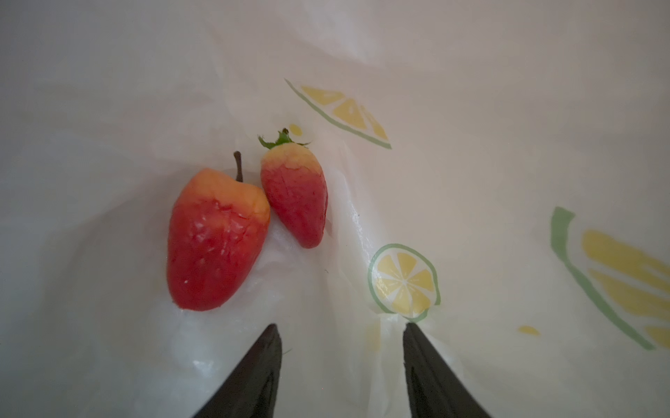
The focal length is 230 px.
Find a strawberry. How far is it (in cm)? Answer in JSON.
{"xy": [295, 202], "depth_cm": 16.4}
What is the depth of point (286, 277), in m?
0.17
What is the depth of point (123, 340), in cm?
11.6
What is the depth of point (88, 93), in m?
0.15
